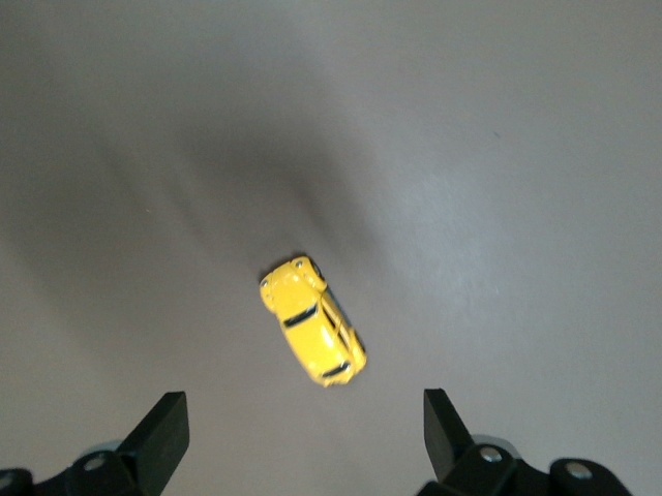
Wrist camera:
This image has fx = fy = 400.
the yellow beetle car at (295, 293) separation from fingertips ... 121 mm
